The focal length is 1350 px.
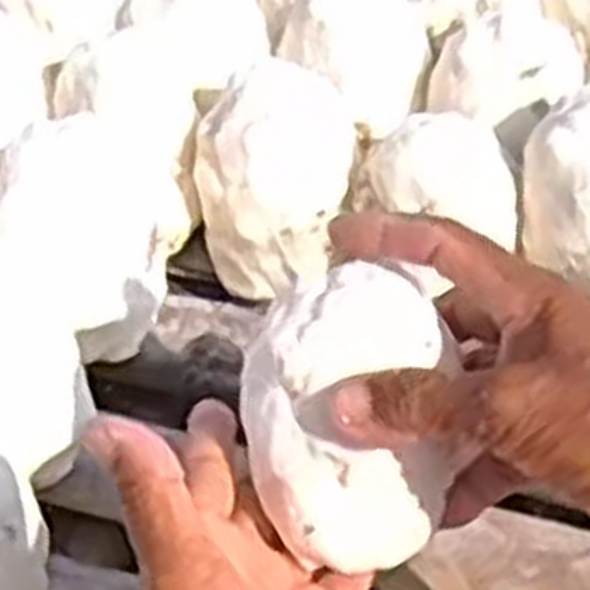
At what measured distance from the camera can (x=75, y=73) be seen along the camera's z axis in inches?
26.18

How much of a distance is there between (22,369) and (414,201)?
0.635ft

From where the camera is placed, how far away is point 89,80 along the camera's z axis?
26.07 inches

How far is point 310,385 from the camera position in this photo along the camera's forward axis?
461 millimetres

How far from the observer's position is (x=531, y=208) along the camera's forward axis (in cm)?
63.6

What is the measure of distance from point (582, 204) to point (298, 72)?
154 millimetres

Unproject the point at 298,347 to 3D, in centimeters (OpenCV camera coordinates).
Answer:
(0.1, 1.8, 46.6)

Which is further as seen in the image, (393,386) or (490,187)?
(490,187)

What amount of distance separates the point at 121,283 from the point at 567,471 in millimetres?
260

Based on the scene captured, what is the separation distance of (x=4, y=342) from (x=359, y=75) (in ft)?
0.79

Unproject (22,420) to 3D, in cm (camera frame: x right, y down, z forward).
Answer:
(-11.4, 5.3, 55.9)

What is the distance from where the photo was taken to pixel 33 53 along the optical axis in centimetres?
69.7

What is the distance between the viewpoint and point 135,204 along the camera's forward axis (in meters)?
0.63

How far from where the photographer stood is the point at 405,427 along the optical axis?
44.0 centimetres

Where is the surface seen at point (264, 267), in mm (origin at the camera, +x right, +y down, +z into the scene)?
(-15, -13, 669)

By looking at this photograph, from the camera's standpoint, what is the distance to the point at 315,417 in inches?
18.23

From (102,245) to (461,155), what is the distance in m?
0.17

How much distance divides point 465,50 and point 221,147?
5.12 inches

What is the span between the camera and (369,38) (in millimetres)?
701
